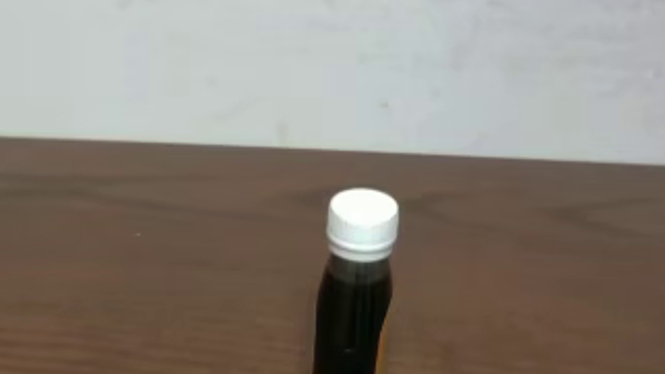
- Jaw opening for the white cap?
[A] 1.4 cm
[B] 2.8 cm
- B
